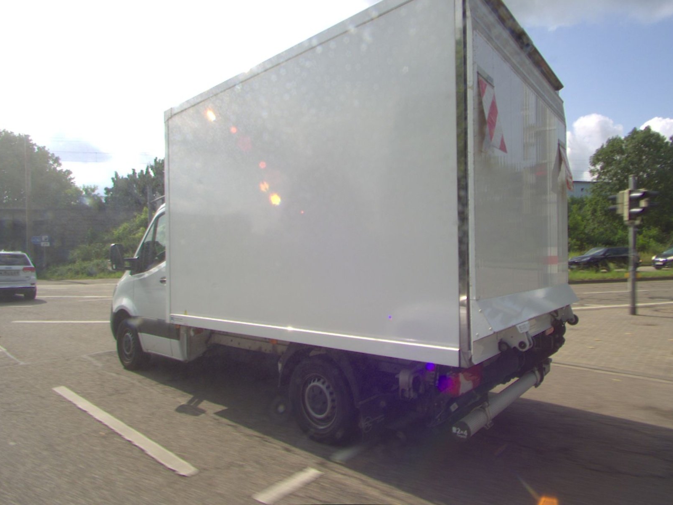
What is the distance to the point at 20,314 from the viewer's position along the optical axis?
473 inches

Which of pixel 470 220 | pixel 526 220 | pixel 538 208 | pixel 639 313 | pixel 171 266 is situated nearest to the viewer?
pixel 470 220

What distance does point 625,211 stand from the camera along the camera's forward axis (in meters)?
10.6

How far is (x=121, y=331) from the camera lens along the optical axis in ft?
18.1

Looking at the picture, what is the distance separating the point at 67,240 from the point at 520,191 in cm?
4615

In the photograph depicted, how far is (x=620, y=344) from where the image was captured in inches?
301

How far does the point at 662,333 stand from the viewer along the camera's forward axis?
8.68 m

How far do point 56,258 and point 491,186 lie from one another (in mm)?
46718

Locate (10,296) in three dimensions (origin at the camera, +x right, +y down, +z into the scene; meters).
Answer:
(-13.60, 1.75, 17.42)

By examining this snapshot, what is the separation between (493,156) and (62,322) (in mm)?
11325

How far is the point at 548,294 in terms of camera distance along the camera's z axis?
164 inches

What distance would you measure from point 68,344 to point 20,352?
2.57 feet

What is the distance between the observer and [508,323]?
3.05 meters

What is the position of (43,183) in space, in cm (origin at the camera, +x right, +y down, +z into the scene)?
(-4973, -1123, 7119)

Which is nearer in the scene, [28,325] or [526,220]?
[526,220]

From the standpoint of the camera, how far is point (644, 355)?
6.56 metres

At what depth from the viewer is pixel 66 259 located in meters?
37.3

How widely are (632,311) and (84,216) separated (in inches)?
1745

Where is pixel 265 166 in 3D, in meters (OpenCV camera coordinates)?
(-0.58, -0.68, 3.43)

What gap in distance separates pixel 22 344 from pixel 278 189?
7.57m

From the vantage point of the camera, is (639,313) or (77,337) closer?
(77,337)

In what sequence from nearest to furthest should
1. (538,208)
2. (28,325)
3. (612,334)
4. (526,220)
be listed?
1. (526,220)
2. (538,208)
3. (612,334)
4. (28,325)

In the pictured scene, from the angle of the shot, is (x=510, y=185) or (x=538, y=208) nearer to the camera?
(x=510, y=185)
